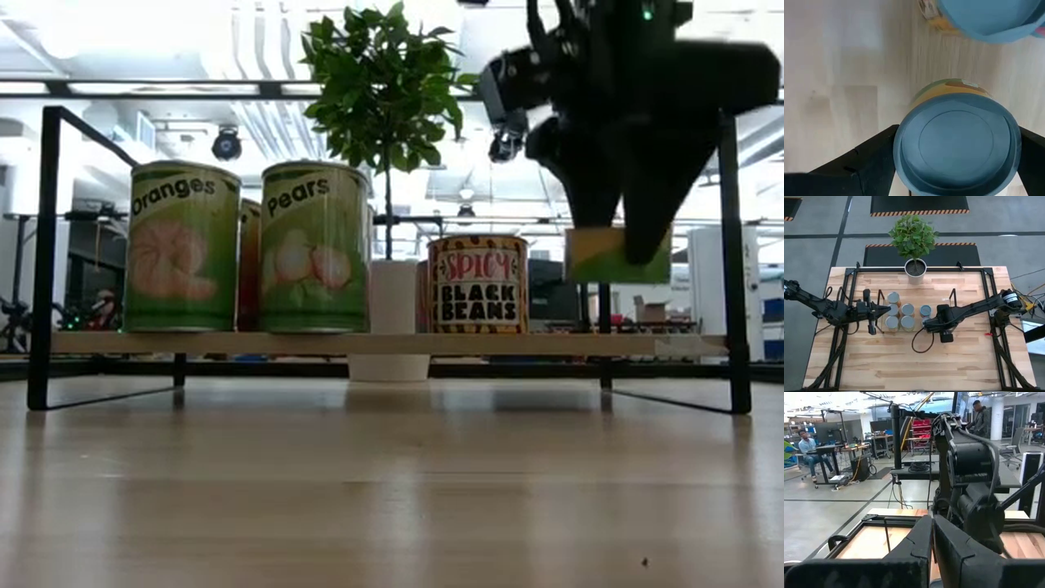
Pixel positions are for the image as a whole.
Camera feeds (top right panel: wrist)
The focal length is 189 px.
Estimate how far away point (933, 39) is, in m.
0.136
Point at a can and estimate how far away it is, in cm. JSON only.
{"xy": [957, 151], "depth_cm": 9.6}
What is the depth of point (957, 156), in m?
0.097
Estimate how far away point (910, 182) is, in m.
0.092
